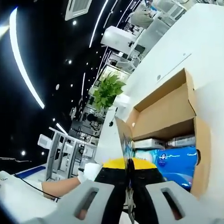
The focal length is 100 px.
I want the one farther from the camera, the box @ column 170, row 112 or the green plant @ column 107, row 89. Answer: green plant
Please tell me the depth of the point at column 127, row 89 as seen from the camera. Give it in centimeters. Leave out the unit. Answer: 116.4
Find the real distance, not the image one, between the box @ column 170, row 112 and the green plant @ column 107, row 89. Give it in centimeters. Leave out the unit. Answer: 66.8
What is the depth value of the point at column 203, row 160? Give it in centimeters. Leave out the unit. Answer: 9.9
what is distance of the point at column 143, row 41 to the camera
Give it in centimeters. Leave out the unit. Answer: 232.4
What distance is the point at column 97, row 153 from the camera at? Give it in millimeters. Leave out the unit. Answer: 1521
